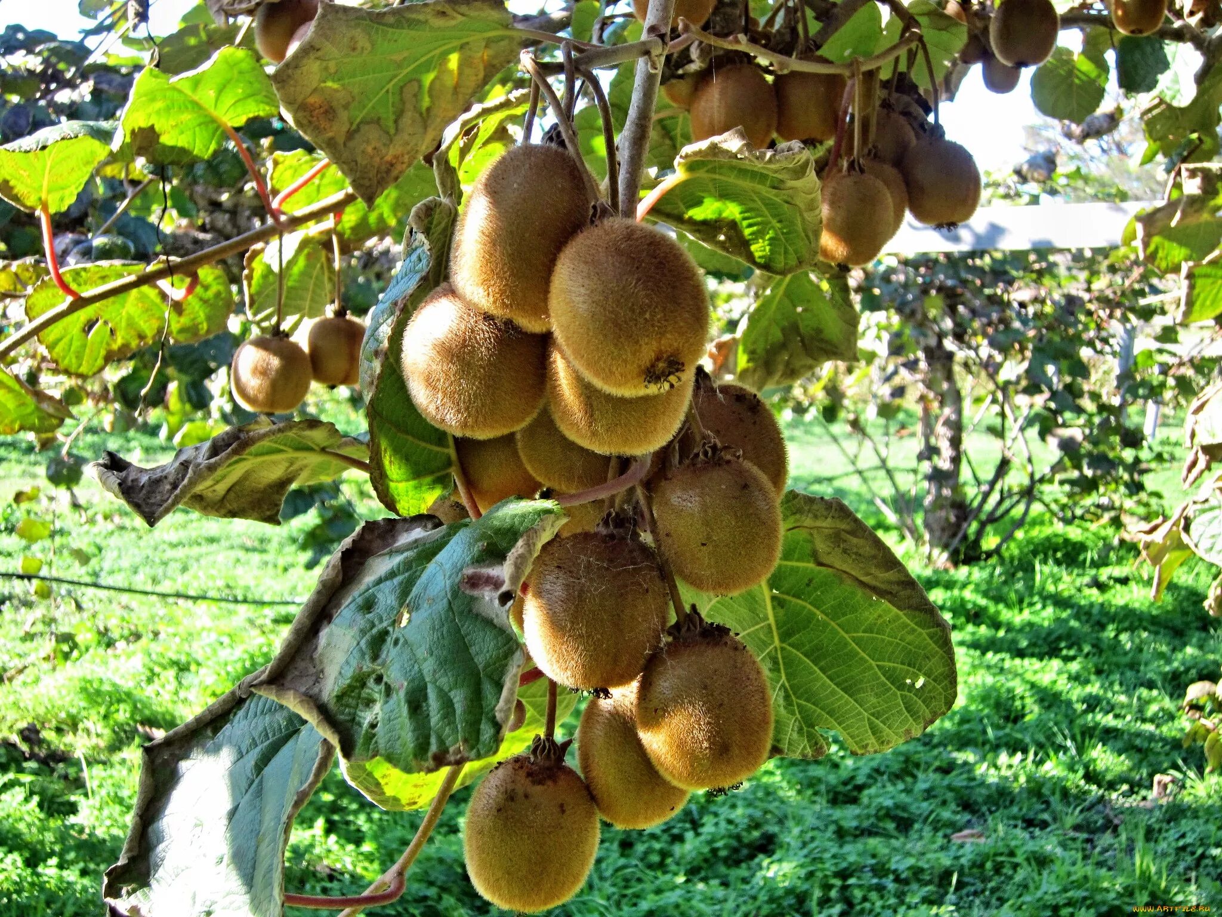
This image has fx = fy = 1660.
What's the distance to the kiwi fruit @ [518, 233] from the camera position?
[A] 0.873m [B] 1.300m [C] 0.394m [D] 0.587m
[D]

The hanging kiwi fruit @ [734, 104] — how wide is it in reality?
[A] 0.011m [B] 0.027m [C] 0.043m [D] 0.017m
[C]

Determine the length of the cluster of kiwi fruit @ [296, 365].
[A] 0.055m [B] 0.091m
[B]

